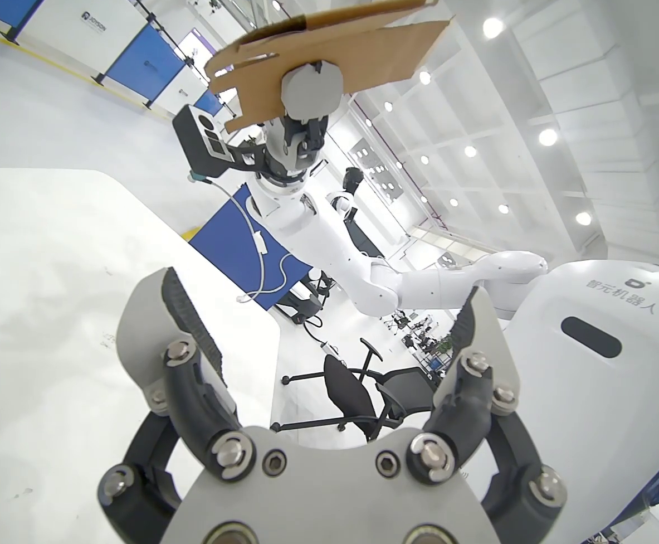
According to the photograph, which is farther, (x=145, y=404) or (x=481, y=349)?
(x=145, y=404)

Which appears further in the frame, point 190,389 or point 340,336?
point 340,336

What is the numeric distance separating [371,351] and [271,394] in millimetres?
1423

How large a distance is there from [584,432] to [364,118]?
6.42 m

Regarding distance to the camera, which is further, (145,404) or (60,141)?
(60,141)

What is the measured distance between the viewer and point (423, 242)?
567.0 cm

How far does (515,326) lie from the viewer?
37.9 centimetres

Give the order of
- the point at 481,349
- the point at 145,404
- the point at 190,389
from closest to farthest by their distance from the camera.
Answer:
1. the point at 190,389
2. the point at 481,349
3. the point at 145,404

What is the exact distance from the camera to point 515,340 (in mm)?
364

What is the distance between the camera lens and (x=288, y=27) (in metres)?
0.16

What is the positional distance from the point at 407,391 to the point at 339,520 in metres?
1.76

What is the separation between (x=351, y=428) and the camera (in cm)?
209.6

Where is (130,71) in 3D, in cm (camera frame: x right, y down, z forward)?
(-268.0, -269.4, 339.8)

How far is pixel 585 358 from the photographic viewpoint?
0.914 ft

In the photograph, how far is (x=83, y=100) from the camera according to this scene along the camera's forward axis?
250.9cm

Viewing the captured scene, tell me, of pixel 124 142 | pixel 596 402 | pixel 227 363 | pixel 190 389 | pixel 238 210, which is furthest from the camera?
pixel 124 142

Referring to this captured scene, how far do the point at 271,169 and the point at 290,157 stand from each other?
0.05 meters

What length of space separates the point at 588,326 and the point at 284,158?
401mm

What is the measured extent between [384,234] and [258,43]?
18.111ft

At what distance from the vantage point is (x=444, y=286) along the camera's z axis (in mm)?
532

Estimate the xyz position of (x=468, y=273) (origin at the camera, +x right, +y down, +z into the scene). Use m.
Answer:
(0.280, 0.003, 0.530)

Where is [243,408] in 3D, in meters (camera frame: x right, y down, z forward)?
(-0.144, 0.230, 0.438)

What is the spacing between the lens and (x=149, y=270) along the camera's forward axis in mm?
500
